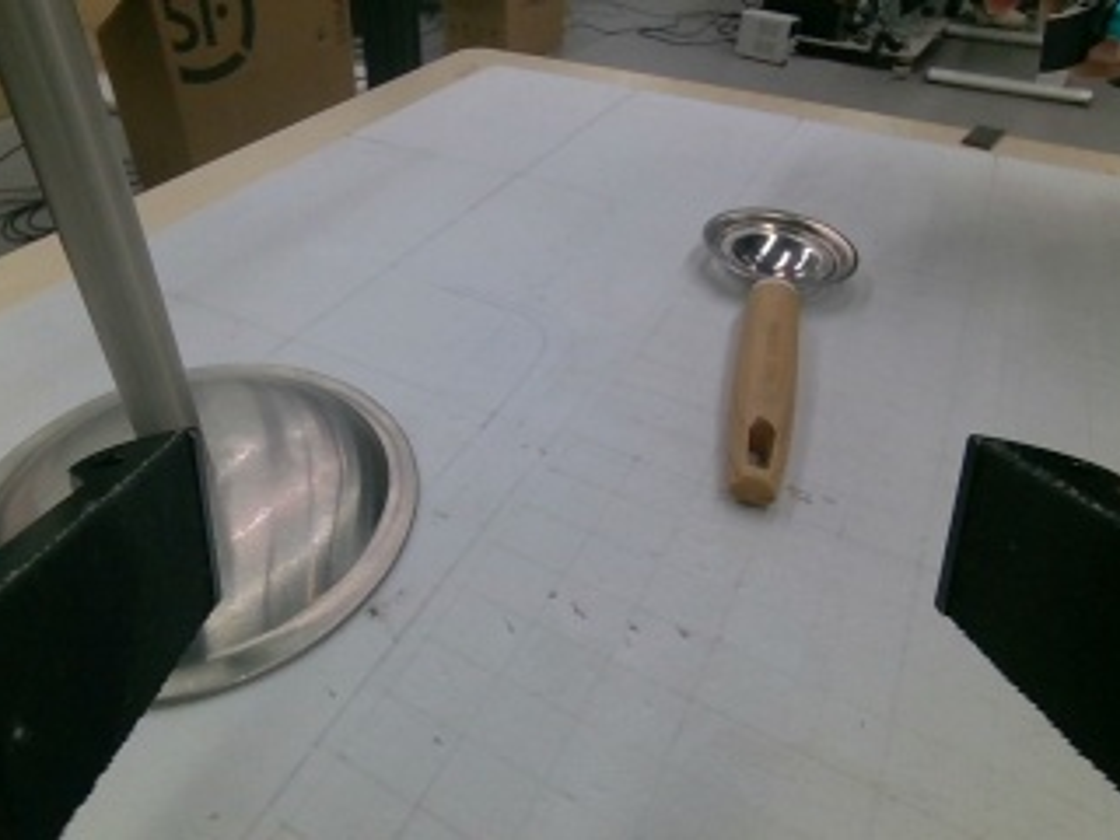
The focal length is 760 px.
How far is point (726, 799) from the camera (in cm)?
17.7
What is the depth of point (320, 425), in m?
0.28
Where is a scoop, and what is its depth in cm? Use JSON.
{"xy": [775, 250], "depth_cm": 38.2}
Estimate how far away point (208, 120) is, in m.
1.41
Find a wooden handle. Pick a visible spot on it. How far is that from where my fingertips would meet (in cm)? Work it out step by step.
Where the fingertips would meet: at (569, 463), depth ≈ 11.2 cm
Wooden handle: at (761, 414), depth ≈ 27.0 cm
Forward = object depth - fingertip depth = 27.0 - 11.2 = 15.8 cm
Right of the fingertips ≈ 8.4 cm
Down from the fingertips ≈ -0.8 cm
Total distance = √(forward² + right² + down²) = √(15.8² + 8.4² + (-0.8)²) = 17.9 cm
